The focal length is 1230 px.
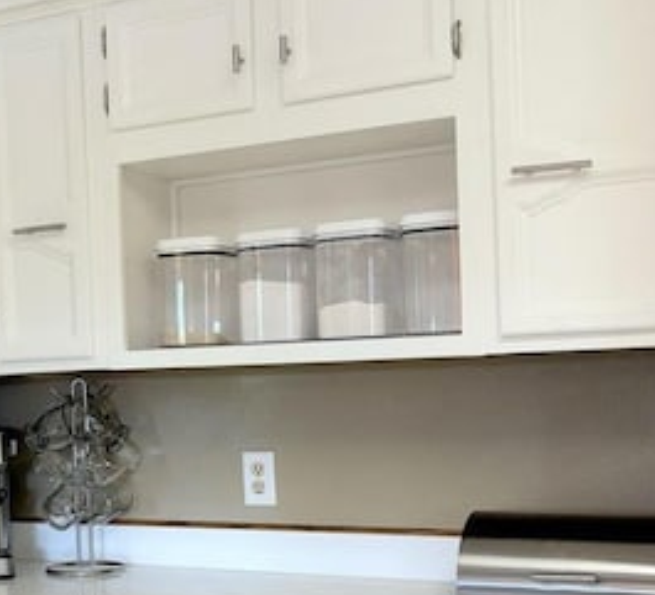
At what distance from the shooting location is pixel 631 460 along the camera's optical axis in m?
2.30

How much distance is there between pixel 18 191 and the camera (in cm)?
253

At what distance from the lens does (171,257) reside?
98.0 inches

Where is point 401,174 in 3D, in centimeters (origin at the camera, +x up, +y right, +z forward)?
(25, 15, 247)

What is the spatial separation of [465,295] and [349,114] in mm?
387

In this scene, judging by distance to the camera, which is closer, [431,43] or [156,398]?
[431,43]

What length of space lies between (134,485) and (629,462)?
1060mm

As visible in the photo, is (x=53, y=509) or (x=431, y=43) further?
(x=53, y=509)

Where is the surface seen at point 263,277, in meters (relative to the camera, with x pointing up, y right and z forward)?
(0.04, -0.13, 2.40)

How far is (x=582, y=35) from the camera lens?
2.04m

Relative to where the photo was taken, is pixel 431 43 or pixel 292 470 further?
pixel 292 470

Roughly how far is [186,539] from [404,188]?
0.88 m

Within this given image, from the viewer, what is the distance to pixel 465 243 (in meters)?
2.14

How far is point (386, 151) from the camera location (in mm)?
2452

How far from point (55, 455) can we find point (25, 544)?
31 centimetres

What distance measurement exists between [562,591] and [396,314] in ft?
1.86

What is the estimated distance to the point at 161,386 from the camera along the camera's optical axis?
2.69m

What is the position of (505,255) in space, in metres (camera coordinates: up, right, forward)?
(0.07, 0.30, 2.10)

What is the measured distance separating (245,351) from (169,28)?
0.65 m

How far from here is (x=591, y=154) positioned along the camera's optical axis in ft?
6.67

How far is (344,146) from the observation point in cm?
238
